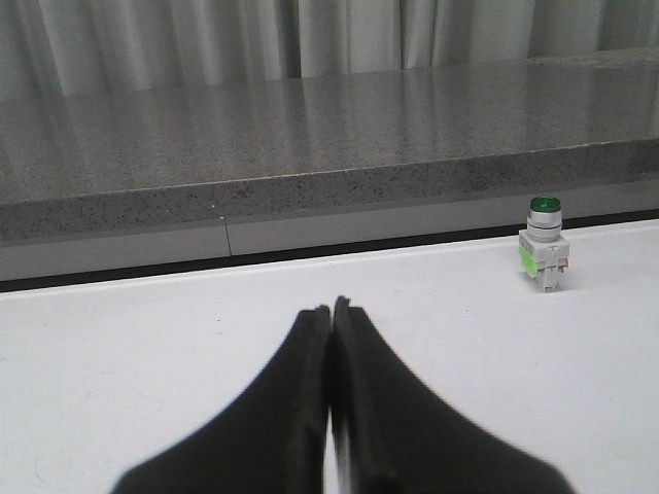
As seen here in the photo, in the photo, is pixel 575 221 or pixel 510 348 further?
pixel 575 221

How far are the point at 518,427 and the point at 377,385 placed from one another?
28.4 centimetres

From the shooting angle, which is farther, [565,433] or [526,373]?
[526,373]

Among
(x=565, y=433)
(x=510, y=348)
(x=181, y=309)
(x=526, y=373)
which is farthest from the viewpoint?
(x=181, y=309)

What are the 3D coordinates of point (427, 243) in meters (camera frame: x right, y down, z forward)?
(0.108, 0.021, 0.557)

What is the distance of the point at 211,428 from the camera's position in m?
0.07

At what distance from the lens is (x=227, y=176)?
1.669 feet

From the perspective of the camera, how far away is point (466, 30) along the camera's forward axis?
3.675ft

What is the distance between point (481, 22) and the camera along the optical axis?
1.11 metres

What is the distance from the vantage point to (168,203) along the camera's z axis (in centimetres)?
49.9

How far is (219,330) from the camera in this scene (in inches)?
17.18

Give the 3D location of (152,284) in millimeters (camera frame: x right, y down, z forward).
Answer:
(-181, 62, 517)

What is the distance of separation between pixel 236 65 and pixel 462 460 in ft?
3.62

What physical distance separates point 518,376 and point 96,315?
1.213 ft

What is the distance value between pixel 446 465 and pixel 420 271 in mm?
447

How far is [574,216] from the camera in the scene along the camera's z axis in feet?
1.84

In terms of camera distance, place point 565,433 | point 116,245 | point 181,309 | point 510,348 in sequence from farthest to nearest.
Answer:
point 116,245, point 181,309, point 510,348, point 565,433

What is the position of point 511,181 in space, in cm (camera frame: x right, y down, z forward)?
(18.6, -4.4, 52.1)

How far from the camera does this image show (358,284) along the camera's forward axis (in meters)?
0.49

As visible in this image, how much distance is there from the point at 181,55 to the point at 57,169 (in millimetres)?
580

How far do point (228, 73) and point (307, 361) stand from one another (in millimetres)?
1061

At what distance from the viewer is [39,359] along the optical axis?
41.9cm

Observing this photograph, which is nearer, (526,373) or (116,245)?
(526,373)
